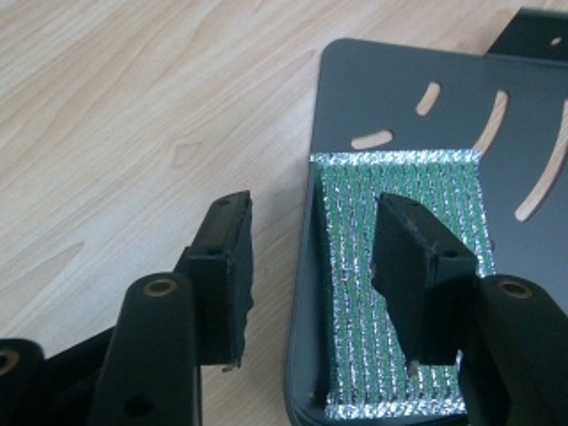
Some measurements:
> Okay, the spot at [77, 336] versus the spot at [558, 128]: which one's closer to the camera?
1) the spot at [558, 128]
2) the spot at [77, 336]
2)
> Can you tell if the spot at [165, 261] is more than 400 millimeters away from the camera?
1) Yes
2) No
2)
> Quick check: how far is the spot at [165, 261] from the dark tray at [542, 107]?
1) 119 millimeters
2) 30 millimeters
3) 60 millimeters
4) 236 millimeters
4)
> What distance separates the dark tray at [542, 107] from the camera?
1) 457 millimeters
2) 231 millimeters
2)
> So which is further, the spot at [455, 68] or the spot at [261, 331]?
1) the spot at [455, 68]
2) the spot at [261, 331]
1)
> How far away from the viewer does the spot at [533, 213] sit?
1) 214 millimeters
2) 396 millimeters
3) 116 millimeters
1)
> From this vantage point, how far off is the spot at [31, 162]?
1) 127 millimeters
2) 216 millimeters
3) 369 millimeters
2)
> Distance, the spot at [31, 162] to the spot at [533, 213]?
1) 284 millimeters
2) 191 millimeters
1)
